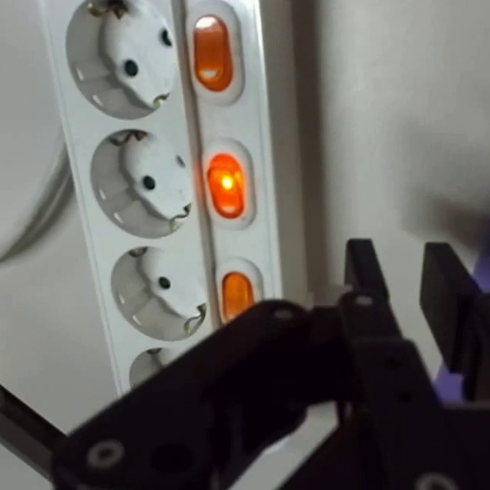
If the image were mistakenly rotated a full 360 degrees, which side of centre would the white power strip land on, right or left? left
After spinning the image a half circle, would the white power strip lie right or left of centre? right
